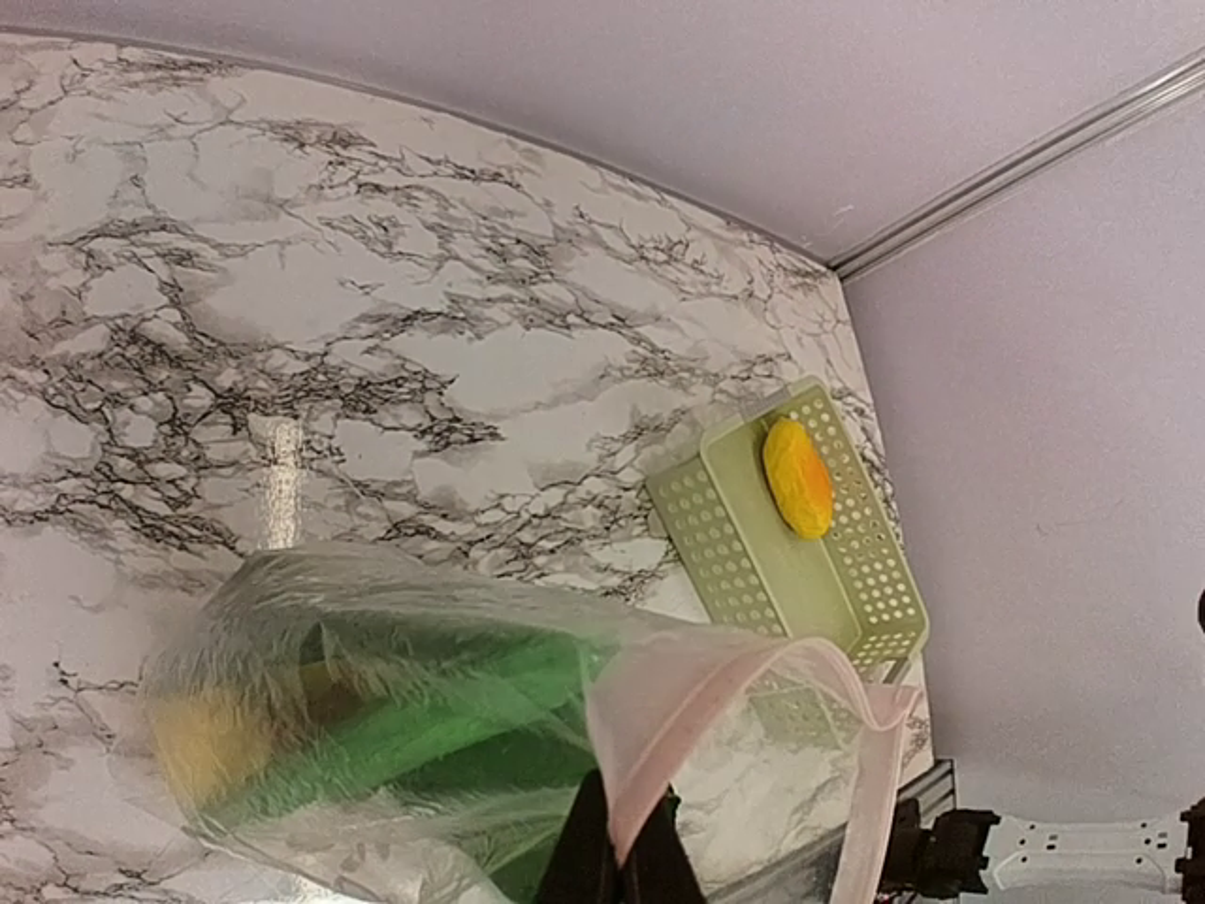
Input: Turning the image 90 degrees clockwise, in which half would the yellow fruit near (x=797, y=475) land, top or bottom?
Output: Bottom
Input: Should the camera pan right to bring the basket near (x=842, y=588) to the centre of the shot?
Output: Yes
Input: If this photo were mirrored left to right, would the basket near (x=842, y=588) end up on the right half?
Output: No
